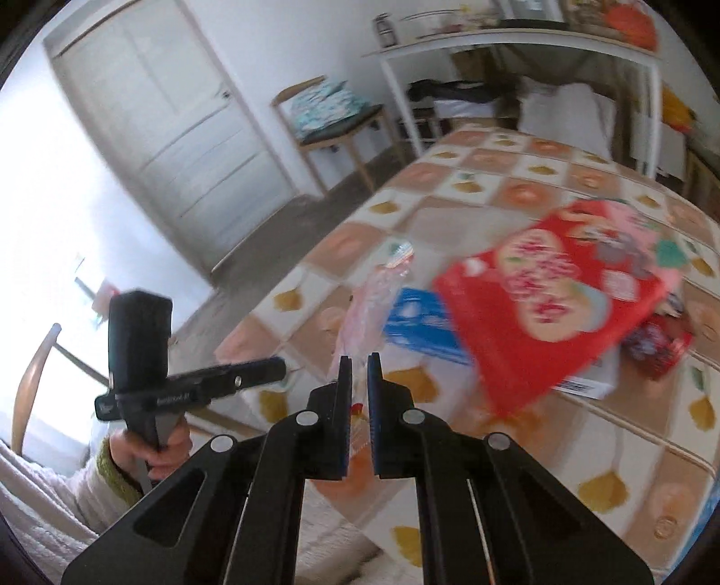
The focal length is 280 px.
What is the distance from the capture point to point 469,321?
7.74 inches

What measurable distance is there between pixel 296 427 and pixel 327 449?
0.01 m

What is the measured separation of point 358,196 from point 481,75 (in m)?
1.16

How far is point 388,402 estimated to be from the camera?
0.09 metres

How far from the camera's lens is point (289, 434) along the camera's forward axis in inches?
2.66

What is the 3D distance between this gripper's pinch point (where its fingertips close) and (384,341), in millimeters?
151

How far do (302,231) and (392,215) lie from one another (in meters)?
1.21

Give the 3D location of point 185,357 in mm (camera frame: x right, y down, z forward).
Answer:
(-936, 332, 1285)

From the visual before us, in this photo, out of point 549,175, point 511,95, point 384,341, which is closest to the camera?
point 384,341

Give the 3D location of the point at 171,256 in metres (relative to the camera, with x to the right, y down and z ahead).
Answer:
(-1.021, -0.222, 1.278)

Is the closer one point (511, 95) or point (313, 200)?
point (511, 95)

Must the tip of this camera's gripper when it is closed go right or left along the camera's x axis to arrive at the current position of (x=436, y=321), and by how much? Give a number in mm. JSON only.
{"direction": "right", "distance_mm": 67}

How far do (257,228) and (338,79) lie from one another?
115.8cm

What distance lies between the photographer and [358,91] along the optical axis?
1.45 metres

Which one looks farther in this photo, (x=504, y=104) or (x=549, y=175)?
(x=504, y=104)

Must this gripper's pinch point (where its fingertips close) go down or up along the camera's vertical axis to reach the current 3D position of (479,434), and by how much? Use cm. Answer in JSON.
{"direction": "down", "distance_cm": 7.3}

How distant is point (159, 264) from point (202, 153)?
0.73 metres

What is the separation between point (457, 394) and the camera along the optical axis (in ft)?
0.71

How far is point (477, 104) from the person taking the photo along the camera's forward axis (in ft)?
3.03

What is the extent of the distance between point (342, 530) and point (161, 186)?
1820 mm

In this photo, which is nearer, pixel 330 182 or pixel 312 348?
pixel 312 348

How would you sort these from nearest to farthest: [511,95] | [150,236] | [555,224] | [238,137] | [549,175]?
[555,224], [549,175], [511,95], [150,236], [238,137]

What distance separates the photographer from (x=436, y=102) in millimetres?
1049

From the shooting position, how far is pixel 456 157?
0.47 meters

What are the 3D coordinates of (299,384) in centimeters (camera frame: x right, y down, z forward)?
(-6.1, 9.3, 28.2)

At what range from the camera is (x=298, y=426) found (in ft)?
0.23

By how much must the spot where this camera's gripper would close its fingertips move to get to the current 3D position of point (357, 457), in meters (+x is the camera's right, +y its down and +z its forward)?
(0.000, 0.101, 0.080)
